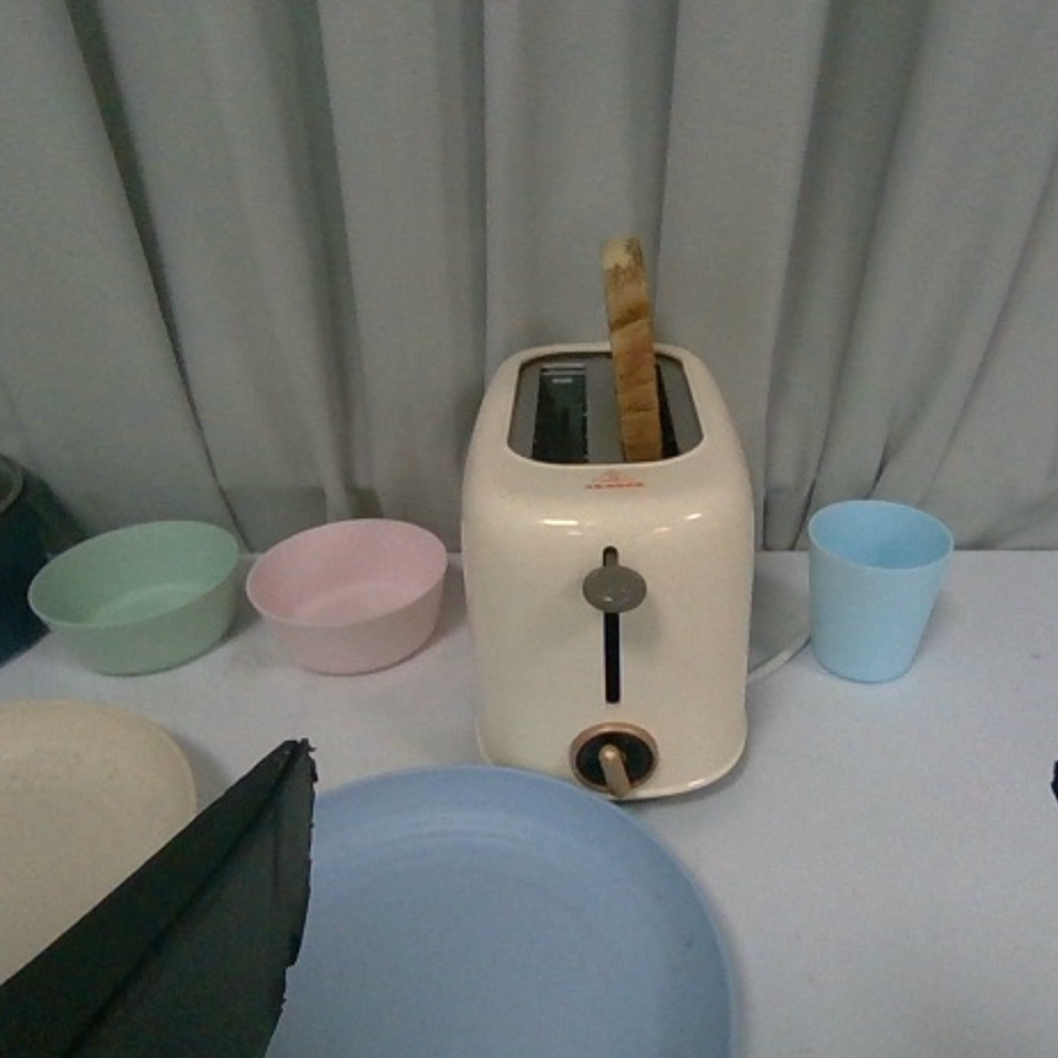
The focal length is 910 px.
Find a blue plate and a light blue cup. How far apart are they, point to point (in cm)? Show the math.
Blue plate: at (506, 928), depth ≈ 37.3 cm
Light blue cup: at (876, 615), depth ≈ 48.1 cm
Gap across the image ≈ 22.3 cm
Depth gap = 48.1 − 37.3 = 10.8 cm
Straight-line distance = √(gap across the image² + depth gap²) = √(22.3² + 10.8²) = 24.8 cm
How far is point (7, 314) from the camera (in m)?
0.525
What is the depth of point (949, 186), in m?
0.467
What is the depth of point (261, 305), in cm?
53.0
